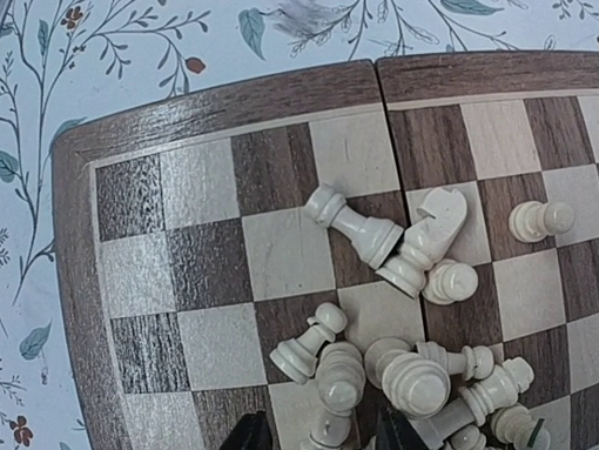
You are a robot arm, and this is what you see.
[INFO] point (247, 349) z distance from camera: 14cm
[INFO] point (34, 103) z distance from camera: 18cm
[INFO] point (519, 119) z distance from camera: 14cm
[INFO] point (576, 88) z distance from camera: 14cm
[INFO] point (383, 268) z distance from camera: 13cm
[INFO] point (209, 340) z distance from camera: 14cm
